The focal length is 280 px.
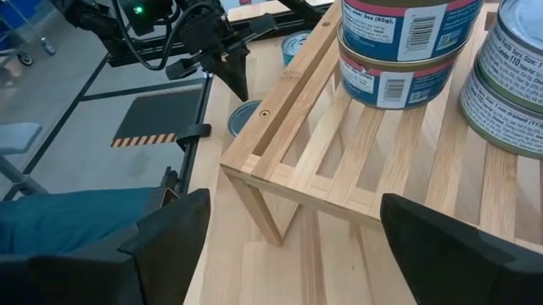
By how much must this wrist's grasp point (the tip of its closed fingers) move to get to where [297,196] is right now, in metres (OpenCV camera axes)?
(0.006, 0.010, 0.074)

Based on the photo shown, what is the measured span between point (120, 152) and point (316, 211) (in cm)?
163.3

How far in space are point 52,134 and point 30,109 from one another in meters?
0.525

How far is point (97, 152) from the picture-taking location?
169.7 cm

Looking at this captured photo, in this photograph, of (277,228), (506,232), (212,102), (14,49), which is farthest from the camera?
(14,49)

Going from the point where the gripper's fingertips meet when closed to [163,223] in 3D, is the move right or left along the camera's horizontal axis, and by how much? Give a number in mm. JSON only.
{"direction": "left", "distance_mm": 40}

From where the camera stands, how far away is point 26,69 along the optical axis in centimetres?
263.8

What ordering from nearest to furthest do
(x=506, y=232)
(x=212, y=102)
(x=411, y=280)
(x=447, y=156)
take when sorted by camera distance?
1. (x=411, y=280)
2. (x=506, y=232)
3. (x=447, y=156)
4. (x=212, y=102)

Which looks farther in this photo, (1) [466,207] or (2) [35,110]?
(2) [35,110]

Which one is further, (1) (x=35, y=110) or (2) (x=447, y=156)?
(1) (x=35, y=110)

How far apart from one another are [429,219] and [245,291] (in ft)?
0.882

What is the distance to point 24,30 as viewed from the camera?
295.3 cm

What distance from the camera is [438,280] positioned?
7.6 centimetres

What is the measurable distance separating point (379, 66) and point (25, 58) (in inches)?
145.68

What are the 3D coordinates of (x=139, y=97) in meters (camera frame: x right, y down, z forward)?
(-0.960, -0.402, 1.965)

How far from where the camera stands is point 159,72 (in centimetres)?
211.7

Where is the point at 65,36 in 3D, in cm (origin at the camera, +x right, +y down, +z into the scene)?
(-227.8, -129.4, 298.4)

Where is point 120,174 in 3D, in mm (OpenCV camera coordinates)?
(-862, 116, 1539)

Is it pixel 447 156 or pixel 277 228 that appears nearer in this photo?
pixel 447 156

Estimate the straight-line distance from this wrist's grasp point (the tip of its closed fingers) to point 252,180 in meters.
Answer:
0.093

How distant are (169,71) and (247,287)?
32.1 cm

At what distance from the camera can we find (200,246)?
9.6 cm

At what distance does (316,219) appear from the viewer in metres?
0.336

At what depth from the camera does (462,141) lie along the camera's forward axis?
0.175 m

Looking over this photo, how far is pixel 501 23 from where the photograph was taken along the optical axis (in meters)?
0.142

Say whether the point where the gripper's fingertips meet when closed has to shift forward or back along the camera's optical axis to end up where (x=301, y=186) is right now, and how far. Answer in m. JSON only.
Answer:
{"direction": "forward", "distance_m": 0.070}

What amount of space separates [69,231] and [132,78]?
1883mm
